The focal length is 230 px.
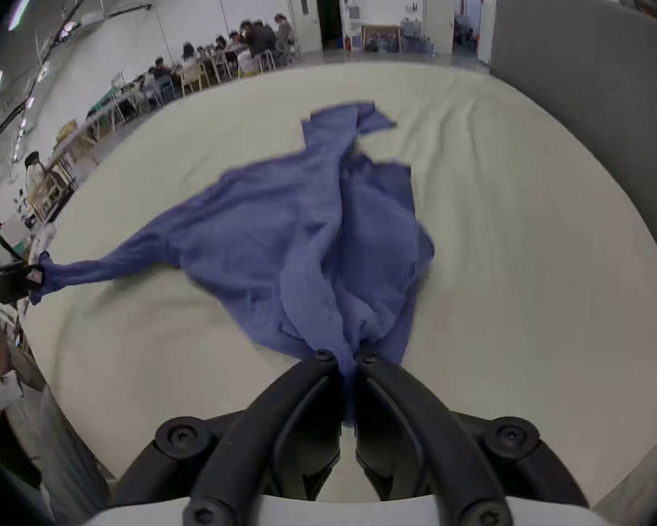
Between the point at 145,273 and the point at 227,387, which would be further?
the point at 145,273

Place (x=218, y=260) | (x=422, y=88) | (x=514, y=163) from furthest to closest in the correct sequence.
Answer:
(x=422, y=88) > (x=514, y=163) > (x=218, y=260)

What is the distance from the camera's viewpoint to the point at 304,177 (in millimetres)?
236

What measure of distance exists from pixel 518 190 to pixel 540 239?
0.093 metres

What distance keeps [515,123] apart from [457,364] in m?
0.586

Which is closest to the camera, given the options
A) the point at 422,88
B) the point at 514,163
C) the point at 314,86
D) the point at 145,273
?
the point at 145,273

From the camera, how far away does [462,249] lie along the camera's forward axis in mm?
210

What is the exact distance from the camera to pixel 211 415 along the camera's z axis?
15.4cm

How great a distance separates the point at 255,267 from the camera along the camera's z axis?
6.35 inches

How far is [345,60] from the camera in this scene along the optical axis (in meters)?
3.497

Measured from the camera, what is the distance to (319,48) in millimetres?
4627

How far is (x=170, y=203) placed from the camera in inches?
12.98

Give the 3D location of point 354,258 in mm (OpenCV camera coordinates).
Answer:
(18, -3, 153)

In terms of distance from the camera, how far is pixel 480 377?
14.5 cm

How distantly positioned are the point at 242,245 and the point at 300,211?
53 millimetres

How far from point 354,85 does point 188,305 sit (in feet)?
2.298

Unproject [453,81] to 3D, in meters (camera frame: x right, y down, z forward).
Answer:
(0.439, -0.648, 0.567)

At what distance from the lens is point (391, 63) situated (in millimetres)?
784

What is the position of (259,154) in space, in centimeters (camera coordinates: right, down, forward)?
(-12.3, -18.6, 36.2)

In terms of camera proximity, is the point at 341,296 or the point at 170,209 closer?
the point at 341,296

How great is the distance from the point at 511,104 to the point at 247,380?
35.51 inches

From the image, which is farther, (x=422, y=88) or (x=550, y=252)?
(x=422, y=88)

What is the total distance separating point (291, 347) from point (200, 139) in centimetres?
57.6
